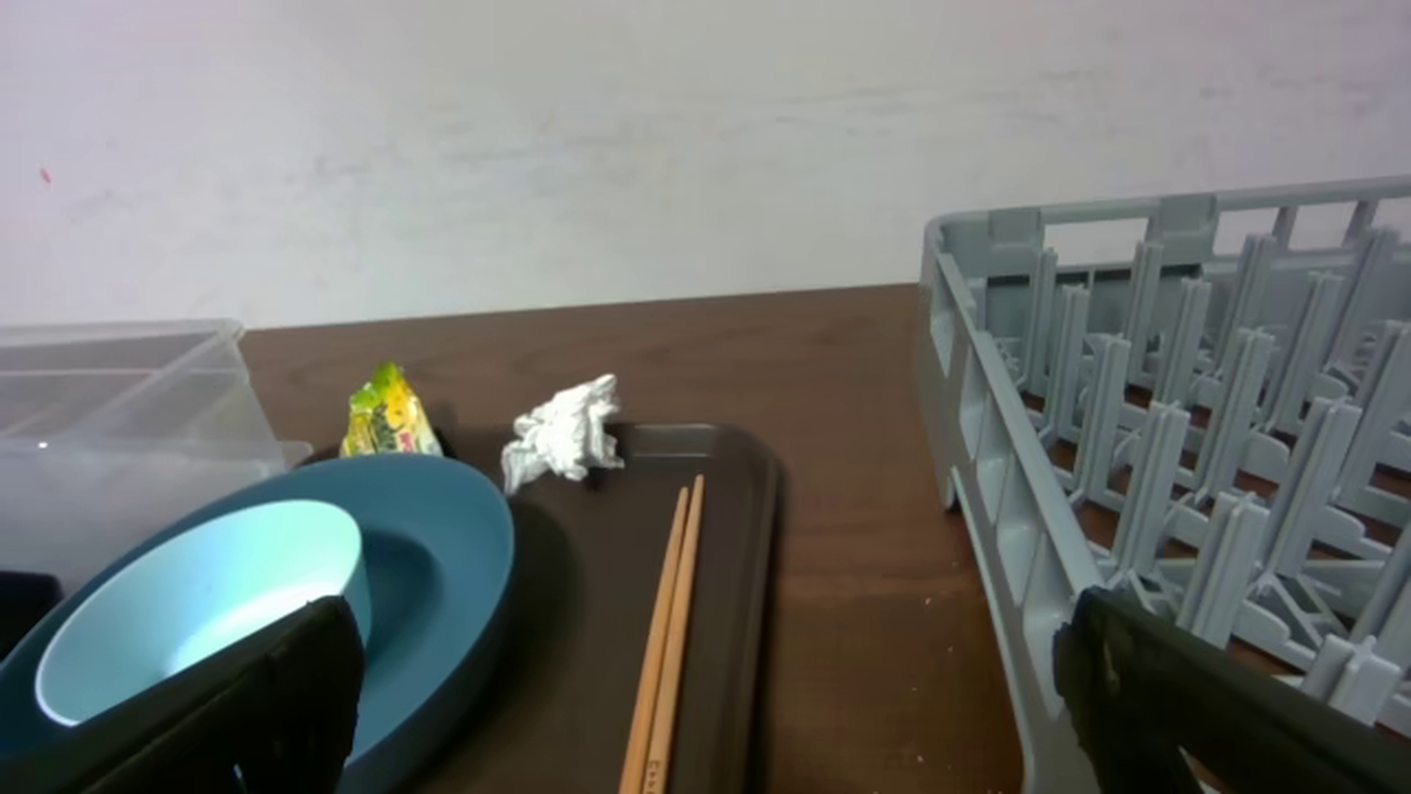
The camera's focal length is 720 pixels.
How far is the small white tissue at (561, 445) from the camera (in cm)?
41.0
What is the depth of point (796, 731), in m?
0.261
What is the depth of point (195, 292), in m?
0.696
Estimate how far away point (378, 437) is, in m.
0.443
